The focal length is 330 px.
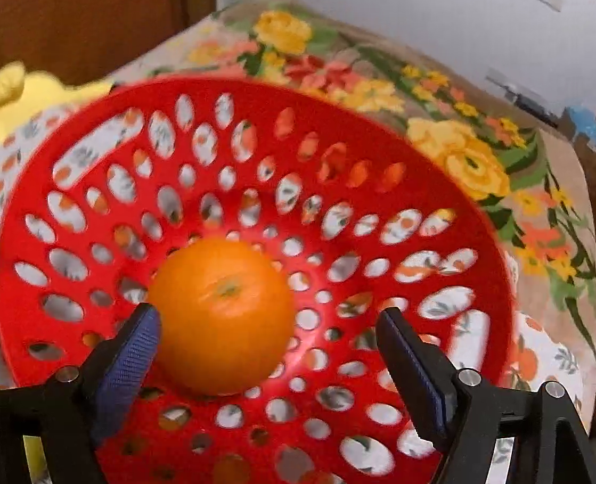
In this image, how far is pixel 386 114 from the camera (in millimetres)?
791

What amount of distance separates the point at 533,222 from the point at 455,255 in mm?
693

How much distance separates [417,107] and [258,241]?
79.3 centimetres

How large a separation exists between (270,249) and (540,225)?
2.433 feet

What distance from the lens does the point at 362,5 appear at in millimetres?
1506

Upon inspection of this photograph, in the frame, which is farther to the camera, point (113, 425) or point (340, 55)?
point (340, 55)

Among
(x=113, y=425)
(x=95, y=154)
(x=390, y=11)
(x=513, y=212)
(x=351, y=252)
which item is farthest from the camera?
(x=390, y=11)

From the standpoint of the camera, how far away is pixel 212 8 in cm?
176.8

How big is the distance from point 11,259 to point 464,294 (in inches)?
11.52

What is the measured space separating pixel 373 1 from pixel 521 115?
1126mm

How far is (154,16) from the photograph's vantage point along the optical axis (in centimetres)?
83.7

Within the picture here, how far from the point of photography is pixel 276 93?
19.9cm

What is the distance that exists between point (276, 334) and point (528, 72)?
2.04 metres

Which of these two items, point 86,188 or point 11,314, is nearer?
point 11,314

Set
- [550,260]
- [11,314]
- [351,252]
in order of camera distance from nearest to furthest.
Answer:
[11,314] → [351,252] → [550,260]

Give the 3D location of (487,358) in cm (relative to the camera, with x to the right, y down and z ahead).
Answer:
(7.4, 4.6, 10.6)

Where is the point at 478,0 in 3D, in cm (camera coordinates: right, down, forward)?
(99.1, -122.6, 116.9)

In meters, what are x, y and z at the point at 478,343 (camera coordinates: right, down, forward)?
(0.135, 0.077, 0.210)

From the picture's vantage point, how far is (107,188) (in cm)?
17.9

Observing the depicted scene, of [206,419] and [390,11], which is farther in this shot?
[390,11]

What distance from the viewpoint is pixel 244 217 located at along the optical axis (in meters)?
0.24

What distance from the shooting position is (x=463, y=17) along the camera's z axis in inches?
51.04

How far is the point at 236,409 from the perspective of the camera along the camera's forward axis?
17.5 centimetres
